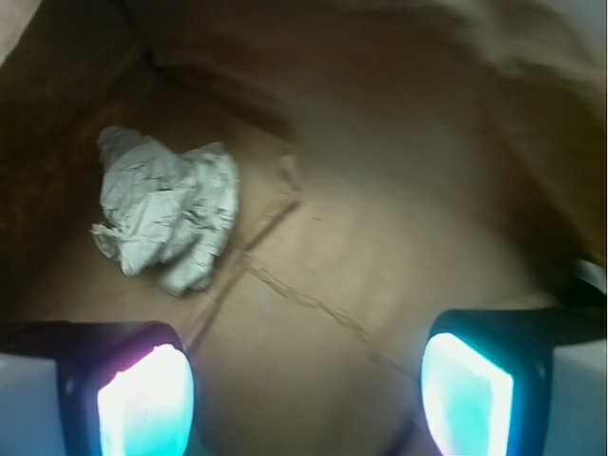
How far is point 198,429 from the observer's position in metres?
0.135

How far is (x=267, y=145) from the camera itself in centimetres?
15.5

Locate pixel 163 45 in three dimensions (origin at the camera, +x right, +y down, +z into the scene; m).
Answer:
(-0.056, -0.085, 0.136)

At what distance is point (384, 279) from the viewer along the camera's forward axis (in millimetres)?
151

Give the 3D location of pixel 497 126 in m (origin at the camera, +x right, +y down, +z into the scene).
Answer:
(0.082, -0.042, 0.118)

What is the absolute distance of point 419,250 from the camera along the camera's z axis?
0.154 m

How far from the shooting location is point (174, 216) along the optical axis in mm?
116

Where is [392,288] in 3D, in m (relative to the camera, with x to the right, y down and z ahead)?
(0.050, 0.027, 0.151)

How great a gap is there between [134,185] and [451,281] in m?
0.149

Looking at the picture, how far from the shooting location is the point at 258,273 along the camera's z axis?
0.148 meters

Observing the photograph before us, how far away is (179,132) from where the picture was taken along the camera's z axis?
0.507ft

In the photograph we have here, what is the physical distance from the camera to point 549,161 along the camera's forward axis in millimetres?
111

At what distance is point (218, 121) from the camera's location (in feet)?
0.512

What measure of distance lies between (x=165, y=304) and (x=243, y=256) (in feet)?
0.136

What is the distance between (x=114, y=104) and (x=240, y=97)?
6.1 cm

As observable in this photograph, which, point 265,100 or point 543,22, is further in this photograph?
point 265,100

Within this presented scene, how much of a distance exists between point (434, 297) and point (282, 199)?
8.8 centimetres

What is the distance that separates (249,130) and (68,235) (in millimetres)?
101

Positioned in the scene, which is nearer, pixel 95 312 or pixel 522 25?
pixel 522 25

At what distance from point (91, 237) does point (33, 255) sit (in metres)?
0.029

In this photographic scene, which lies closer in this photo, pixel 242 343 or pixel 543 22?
pixel 543 22
